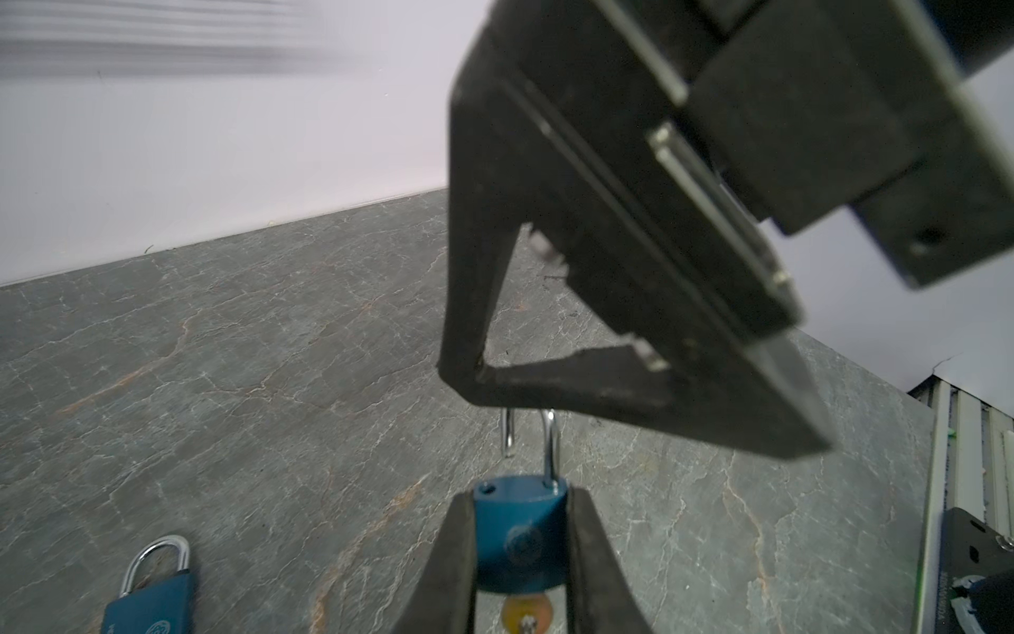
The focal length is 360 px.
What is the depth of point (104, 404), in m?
0.285
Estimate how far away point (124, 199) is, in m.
0.401
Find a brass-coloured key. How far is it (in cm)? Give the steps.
Location: (526, 614)
Edge pixels: (500, 613), (553, 613)
Apparent span = 553 - 500 = 53 px
Actual span ≈ 1.3 cm
Distance = focal length · actual span / apparent span = 360 · 1.3 / 53 = 8.8 cm
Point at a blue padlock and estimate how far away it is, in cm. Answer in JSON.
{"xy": [518, 534], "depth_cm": 8.7}
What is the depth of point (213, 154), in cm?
43.4
